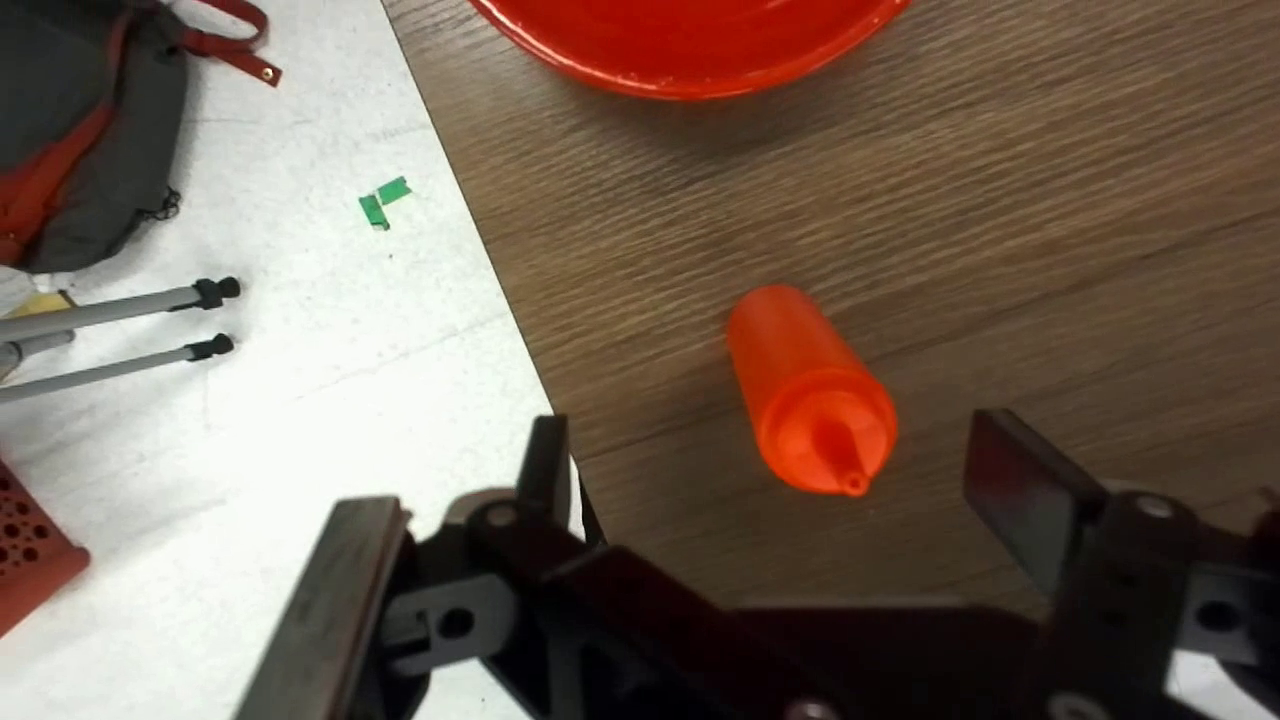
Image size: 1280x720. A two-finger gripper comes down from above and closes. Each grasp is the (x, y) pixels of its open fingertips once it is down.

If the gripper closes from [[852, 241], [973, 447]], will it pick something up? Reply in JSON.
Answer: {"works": false, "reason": "misses"}

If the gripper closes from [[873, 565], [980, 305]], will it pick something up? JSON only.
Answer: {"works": false, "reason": "misses"}

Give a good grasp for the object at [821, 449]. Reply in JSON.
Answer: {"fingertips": [[795, 283], [831, 529]]}

